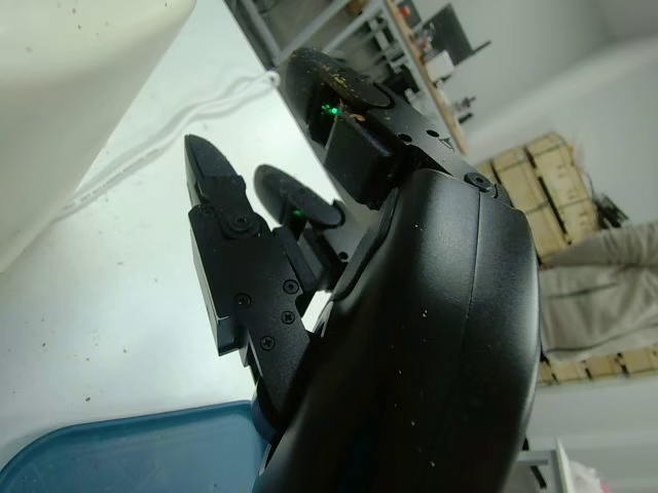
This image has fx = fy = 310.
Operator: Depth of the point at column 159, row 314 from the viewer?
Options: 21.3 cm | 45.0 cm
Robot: 21.3 cm
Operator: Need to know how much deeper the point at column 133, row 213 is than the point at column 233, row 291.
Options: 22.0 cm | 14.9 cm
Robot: 14.9 cm
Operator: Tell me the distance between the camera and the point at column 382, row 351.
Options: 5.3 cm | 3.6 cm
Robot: 5.3 cm
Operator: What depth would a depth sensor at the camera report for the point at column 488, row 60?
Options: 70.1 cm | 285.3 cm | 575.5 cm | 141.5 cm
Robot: 285.3 cm
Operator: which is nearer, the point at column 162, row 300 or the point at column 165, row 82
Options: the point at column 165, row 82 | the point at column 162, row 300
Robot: the point at column 162, row 300
